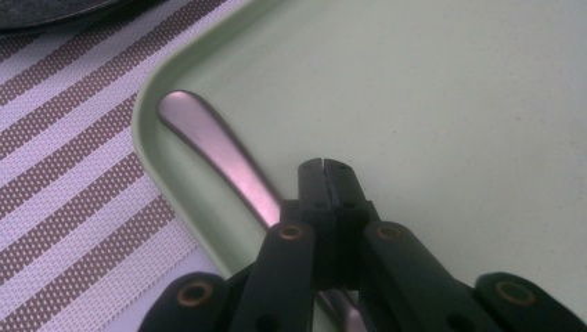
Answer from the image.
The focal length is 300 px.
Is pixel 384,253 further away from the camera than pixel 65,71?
No

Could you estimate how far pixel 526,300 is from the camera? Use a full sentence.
Looking through the camera, pixel 526,300 is about 0.052 m away.

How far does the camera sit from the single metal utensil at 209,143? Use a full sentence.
The photo places the single metal utensil at 209,143 at a depth of 0.118 m.

